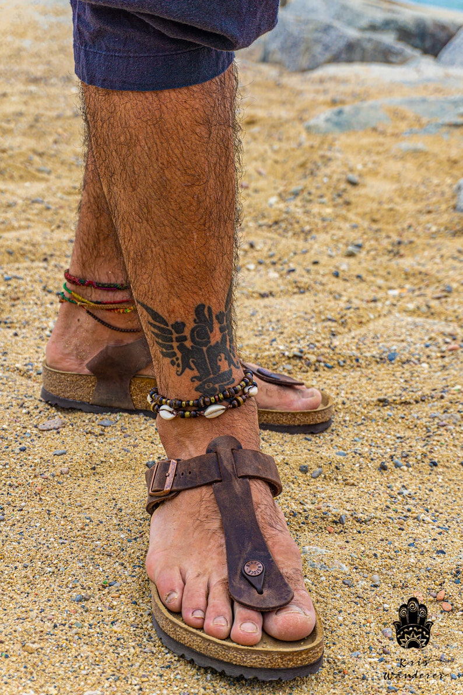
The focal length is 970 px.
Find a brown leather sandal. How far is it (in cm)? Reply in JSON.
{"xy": [134, 388], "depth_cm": 89.6}
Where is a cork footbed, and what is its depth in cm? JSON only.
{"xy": [140, 389], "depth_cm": 89.6}
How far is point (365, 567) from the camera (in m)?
0.749
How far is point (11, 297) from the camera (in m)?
1.099
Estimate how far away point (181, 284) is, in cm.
70.3
